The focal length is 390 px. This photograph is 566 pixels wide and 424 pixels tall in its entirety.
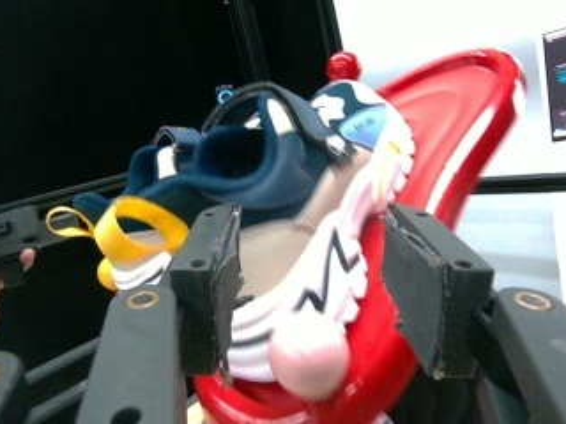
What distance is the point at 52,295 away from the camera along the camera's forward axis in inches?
41.93

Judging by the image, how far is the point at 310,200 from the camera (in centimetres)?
18.5

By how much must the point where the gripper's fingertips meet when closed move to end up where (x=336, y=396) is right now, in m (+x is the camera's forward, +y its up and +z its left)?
(0.036, -0.065, -0.013)

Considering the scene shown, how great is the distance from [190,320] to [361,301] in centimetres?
13.0

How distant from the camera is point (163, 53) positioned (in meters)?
1.325

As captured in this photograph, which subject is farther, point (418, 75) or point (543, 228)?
point (543, 228)

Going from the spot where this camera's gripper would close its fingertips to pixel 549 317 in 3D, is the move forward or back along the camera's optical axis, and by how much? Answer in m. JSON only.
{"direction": "back", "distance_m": 0.049}

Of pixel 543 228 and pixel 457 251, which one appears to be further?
pixel 543 228

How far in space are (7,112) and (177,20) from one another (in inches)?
25.73

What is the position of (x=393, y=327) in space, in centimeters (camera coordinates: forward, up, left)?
(16.1, -4.9, -4.6)

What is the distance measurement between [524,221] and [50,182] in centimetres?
163.3

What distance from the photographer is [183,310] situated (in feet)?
0.245

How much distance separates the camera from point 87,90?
45.23 inches

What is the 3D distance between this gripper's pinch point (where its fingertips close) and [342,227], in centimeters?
8.9

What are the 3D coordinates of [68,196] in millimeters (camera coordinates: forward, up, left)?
(1073, 43, 606)

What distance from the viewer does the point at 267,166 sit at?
0.174 meters

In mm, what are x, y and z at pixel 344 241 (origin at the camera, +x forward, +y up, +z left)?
(197, -15, -31)

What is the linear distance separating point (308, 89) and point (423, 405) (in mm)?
1453

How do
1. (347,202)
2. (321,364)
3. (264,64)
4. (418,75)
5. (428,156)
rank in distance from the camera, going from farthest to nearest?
(264,64), (418,75), (428,156), (347,202), (321,364)

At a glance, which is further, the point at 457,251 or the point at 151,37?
the point at 151,37

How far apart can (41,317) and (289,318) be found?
114.7 centimetres

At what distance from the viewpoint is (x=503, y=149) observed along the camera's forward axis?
1.453 meters

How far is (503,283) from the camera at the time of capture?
1.595m

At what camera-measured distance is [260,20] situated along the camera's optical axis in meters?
1.616

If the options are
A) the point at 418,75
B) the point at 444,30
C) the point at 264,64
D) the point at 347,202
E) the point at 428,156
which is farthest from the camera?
the point at 264,64

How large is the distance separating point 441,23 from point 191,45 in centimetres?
93.2

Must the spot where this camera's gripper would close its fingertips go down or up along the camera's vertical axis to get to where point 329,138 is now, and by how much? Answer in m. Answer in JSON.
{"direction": "up", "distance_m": 0.044}
